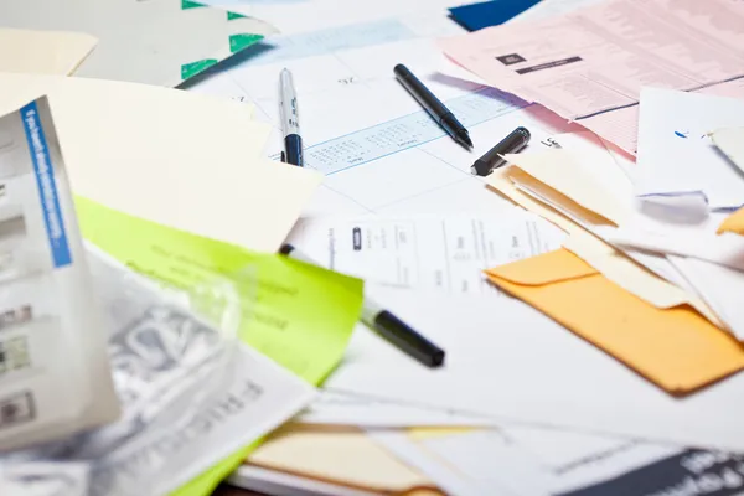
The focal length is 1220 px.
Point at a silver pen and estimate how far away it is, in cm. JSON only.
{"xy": [290, 119], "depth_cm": 92.3}
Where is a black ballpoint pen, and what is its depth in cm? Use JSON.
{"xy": [388, 325], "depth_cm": 72.0}
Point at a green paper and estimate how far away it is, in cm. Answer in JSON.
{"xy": [269, 324], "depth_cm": 70.6}
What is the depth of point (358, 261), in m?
0.781
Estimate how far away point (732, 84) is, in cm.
98.6
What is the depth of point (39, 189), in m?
0.759
